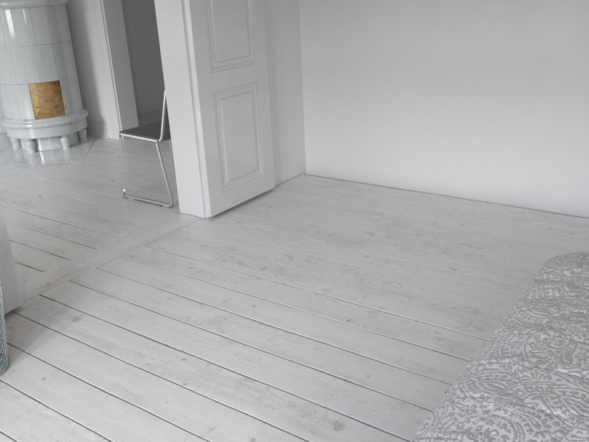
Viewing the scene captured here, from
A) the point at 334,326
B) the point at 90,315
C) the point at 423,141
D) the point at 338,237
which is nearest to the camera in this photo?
the point at 334,326

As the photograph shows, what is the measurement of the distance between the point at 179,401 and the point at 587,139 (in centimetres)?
271

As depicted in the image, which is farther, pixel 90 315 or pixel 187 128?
pixel 187 128

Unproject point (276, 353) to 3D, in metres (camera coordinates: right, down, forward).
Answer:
(-0.07, 0.53, 2.53)

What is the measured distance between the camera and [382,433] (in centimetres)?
206

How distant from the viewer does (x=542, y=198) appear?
153 inches

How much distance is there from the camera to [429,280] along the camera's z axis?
3.05 meters

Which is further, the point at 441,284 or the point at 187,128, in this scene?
the point at 187,128

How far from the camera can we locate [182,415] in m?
2.18

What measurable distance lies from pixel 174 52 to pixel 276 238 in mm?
1237

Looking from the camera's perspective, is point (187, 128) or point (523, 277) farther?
point (187, 128)

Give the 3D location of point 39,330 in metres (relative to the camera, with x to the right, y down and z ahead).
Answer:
(-1.12, 0.48, 2.78)

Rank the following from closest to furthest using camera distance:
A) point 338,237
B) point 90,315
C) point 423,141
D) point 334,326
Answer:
point 334,326
point 90,315
point 338,237
point 423,141

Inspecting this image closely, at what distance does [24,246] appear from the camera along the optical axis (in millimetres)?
3716

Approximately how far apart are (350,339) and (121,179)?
2904 mm

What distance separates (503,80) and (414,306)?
1705 mm

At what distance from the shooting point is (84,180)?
493 centimetres

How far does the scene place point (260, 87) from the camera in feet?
13.6

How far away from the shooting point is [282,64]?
440 centimetres

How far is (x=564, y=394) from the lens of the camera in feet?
4.05

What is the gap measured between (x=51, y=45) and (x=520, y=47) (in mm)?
3952

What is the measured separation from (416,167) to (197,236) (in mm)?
1570

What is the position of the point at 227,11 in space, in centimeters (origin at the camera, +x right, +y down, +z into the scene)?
(-40, -123, 376)
